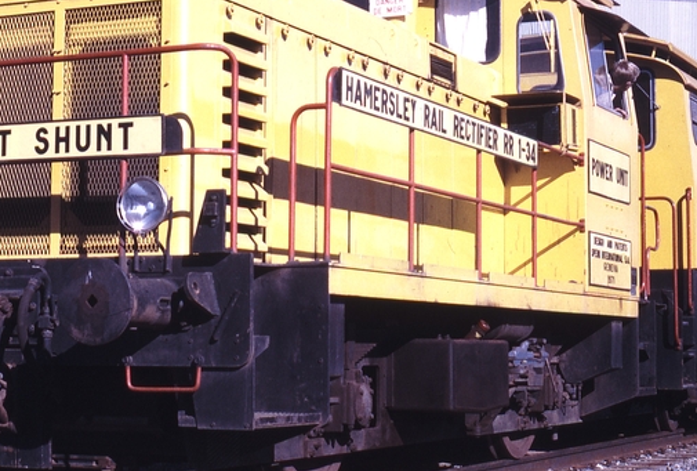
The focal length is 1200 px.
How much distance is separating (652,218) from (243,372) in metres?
6.74

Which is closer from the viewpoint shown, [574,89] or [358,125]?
[358,125]

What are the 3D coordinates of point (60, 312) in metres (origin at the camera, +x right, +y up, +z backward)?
(-1.25, -0.34, -5.15)

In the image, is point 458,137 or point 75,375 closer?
point 75,375

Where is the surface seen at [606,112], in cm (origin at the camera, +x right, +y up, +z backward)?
(198, 94, -930)

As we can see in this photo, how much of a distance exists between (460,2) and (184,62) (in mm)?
3318

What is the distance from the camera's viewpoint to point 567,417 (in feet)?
29.9

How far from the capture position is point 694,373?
35.2ft

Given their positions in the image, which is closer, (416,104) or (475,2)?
(416,104)

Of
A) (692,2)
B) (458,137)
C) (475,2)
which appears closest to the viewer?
(458,137)

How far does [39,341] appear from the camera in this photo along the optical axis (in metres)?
5.37

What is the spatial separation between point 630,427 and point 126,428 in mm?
8536

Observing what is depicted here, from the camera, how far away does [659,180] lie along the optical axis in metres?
11.1

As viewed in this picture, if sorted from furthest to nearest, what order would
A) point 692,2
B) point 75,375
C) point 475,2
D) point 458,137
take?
point 692,2
point 475,2
point 458,137
point 75,375

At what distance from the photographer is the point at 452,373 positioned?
702 centimetres

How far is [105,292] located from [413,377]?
8.49ft

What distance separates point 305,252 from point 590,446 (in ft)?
14.3

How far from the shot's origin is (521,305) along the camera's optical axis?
753cm

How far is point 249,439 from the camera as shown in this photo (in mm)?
5817

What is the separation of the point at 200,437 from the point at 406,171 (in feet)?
9.10

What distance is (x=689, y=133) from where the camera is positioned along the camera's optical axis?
11126mm

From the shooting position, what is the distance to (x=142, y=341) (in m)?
5.36

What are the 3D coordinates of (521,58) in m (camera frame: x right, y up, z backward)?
(1.23, 1.26, -8.58)
